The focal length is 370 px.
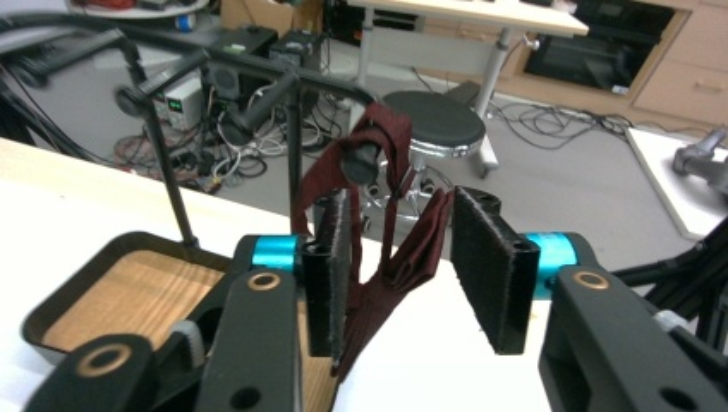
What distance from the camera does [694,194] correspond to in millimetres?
1624

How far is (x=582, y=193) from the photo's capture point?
1.619 meters

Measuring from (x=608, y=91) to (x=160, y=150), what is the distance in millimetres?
2522

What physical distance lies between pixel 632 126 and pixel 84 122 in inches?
110.88

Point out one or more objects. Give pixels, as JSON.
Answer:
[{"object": "strap", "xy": [388, 225]}]

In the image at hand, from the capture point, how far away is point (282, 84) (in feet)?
0.511

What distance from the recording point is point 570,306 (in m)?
0.061

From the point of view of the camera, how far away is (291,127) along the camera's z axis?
0.614 feet

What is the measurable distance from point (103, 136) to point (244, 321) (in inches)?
72.66

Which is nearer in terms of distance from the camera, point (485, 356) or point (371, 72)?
point (485, 356)

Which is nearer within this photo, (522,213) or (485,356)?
(485,356)

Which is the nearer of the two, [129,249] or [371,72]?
[129,249]

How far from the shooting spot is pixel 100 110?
1678mm

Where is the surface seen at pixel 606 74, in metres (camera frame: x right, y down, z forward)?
(1.387, -0.747, 2.114)

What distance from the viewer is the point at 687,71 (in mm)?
1949

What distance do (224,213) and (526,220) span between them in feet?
4.280

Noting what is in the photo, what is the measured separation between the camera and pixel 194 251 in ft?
0.943

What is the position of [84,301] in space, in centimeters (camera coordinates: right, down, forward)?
(-19.7, 6.8, 26.2)
